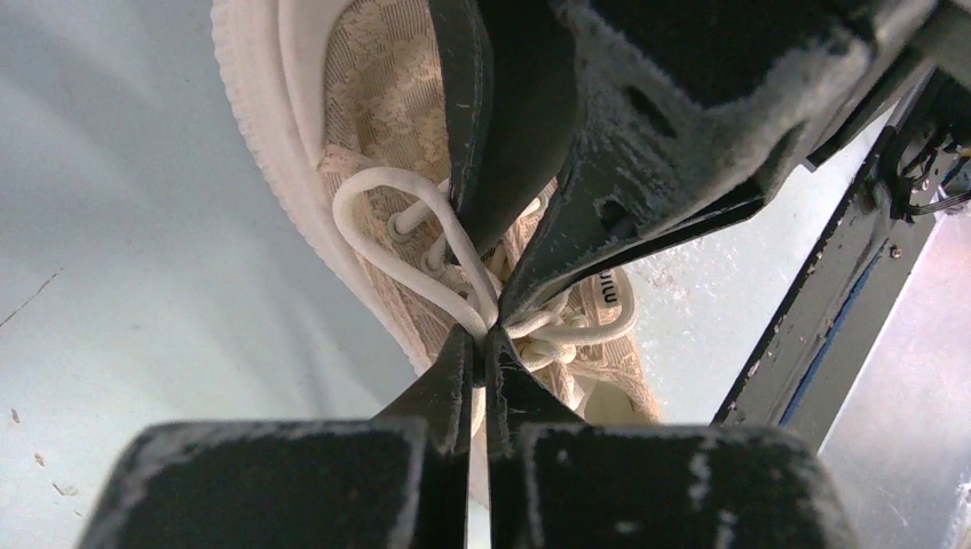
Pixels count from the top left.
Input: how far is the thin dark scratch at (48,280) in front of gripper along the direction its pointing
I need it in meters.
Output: approximately 0.011 m
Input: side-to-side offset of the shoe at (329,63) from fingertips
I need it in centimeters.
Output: 4.1 cm to the left
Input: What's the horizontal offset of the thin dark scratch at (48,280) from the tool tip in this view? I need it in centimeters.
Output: 13.0 cm to the left
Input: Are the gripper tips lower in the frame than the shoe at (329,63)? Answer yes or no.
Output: yes
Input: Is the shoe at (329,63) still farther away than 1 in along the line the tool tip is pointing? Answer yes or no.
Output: yes
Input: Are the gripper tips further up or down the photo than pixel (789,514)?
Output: up
